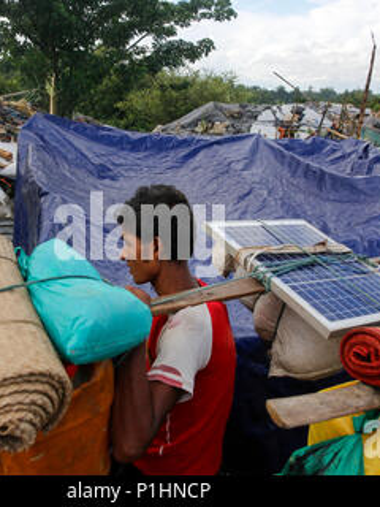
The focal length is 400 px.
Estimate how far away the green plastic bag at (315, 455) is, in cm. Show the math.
Edge pixels: (278, 473), (364, 473)
Physical size ≈ 31.9 cm
Size in pixels = 364 - 278 = 86 px
Distance from the camera = focal length · physical size / size in pixels = 400 · 31.9 / 86 = 148.4 cm
